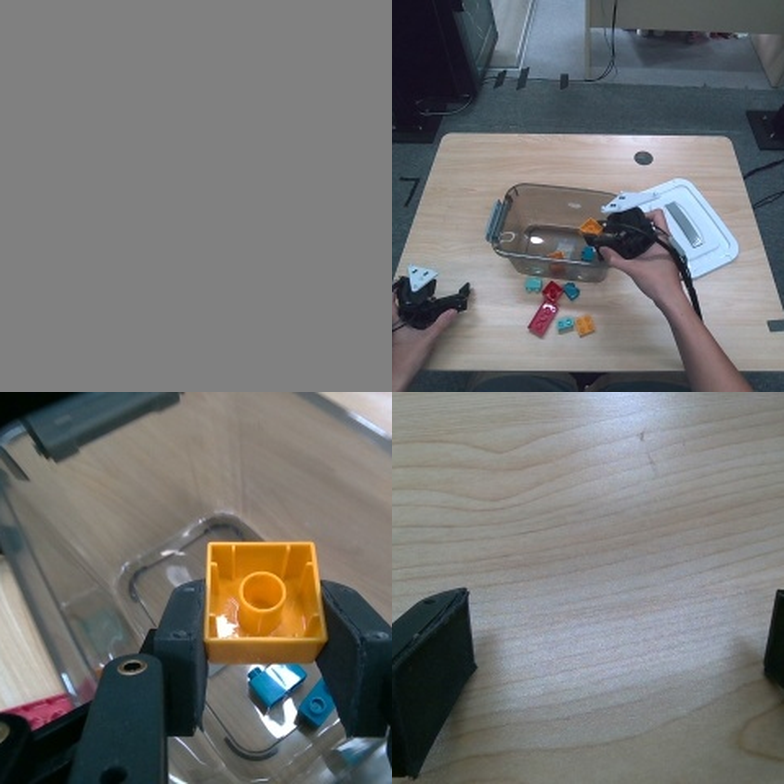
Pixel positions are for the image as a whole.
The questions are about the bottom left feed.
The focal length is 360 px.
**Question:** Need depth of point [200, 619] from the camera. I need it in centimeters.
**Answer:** About 8.4 cm from the camera.

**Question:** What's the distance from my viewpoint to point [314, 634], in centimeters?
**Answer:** 9.3 cm, roughly.

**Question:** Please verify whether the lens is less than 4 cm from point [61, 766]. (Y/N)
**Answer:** N

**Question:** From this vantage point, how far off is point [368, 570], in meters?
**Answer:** It's roughly 0.225 m from the lens.

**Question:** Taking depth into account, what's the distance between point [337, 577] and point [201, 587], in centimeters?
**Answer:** approx 18.0 cm

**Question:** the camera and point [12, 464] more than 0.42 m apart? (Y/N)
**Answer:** N

